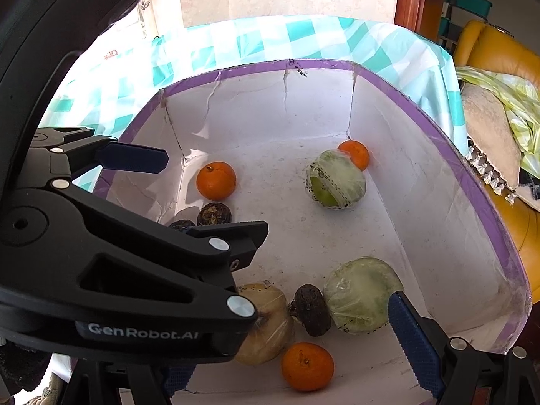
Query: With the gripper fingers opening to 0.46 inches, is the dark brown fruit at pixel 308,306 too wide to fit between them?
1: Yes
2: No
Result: 1: Yes
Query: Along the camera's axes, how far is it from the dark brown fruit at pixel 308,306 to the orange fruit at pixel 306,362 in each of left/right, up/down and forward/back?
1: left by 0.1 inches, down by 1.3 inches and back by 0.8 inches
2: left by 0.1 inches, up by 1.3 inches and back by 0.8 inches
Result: 1: left by 0.1 inches, down by 1.3 inches and back by 0.8 inches
